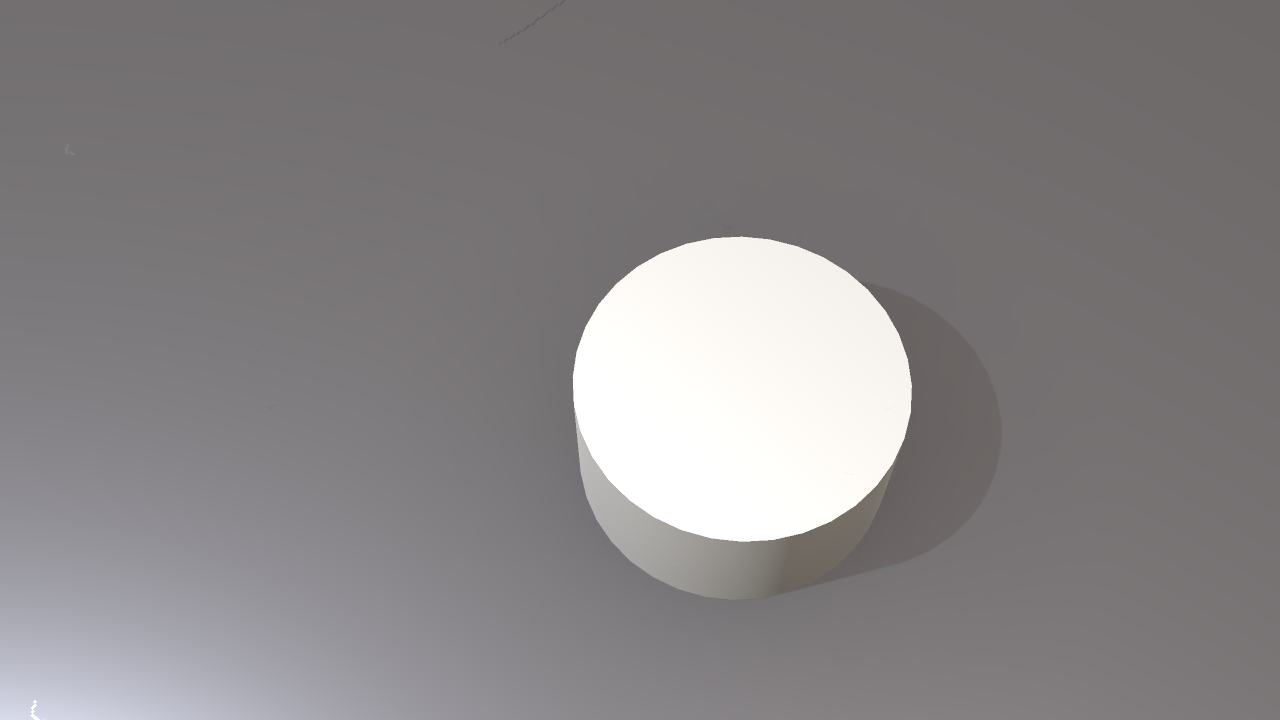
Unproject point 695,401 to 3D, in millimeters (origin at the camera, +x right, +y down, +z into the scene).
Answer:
(9, 6, 236)

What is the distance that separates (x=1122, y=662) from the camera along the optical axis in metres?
0.245

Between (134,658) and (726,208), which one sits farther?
(726,208)

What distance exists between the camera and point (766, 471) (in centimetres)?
23.0

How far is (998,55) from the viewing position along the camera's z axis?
30.0cm

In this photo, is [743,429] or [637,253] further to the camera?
[637,253]

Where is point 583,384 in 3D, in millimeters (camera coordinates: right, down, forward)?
(-9, 4, 237)

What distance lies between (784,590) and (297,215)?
11.4cm

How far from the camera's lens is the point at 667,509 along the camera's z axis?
228mm

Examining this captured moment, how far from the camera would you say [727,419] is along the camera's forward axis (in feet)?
0.769

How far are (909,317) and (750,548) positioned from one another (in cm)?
6.6

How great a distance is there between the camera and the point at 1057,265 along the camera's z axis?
10.96 inches

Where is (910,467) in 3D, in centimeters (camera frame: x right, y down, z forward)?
(4.6, 1.8, 26.1)

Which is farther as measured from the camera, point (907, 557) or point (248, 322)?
point (248, 322)

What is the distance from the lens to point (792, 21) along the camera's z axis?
0.304m

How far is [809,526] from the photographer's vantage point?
0.743ft

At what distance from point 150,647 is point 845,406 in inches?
4.64

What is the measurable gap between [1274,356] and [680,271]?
109 mm

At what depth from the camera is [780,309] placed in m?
0.243

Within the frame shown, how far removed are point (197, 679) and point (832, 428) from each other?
10.8 cm

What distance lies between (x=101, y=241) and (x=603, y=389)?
107 millimetres
